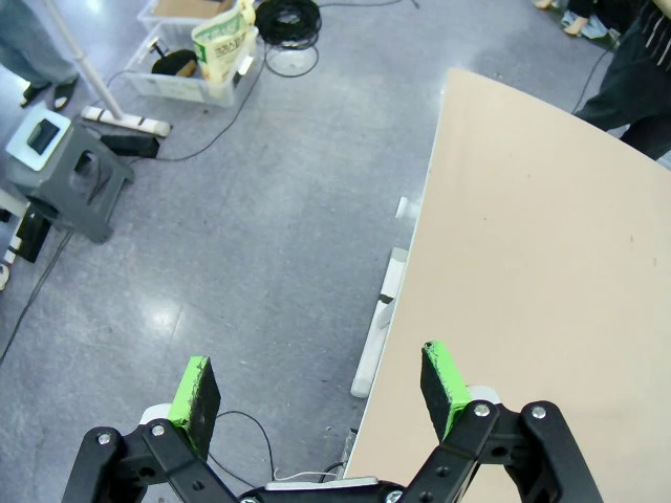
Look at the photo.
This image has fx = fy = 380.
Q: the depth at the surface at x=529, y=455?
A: ~8.8 centimetres
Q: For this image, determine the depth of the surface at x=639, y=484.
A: ~33.3 centimetres
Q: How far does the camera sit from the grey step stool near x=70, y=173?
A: ~114.2 centimetres
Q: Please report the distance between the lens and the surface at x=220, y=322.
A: ~131.8 centimetres
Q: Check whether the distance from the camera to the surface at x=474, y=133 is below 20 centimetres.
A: No
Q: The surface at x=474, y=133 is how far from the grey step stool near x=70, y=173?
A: ~139.7 centimetres
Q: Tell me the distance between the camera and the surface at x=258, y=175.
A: ~147.0 centimetres
